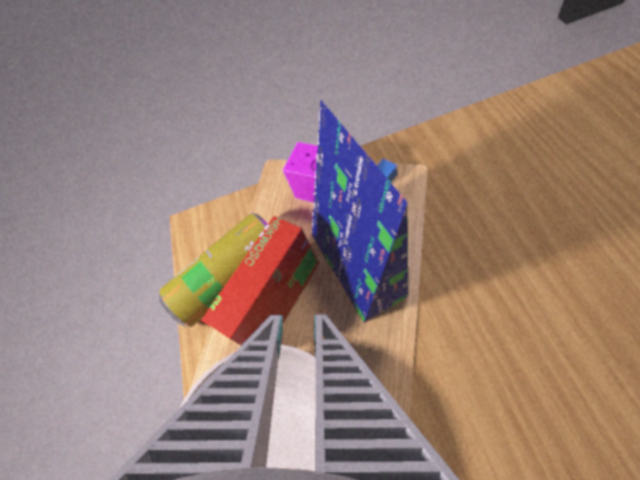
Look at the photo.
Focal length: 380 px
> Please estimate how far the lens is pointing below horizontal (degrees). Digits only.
61
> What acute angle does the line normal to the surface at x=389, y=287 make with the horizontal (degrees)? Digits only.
0
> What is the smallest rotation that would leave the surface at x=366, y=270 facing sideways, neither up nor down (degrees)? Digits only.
16
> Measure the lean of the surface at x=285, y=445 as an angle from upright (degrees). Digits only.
90
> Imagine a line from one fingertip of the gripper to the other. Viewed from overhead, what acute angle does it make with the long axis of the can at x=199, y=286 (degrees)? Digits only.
41
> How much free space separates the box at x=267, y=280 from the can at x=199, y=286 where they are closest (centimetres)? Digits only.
0.6
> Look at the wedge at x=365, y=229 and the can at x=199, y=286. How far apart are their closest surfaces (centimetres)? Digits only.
3.6
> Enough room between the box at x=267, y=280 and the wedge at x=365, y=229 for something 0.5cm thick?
yes
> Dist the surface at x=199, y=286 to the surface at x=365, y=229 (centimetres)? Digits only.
18.6
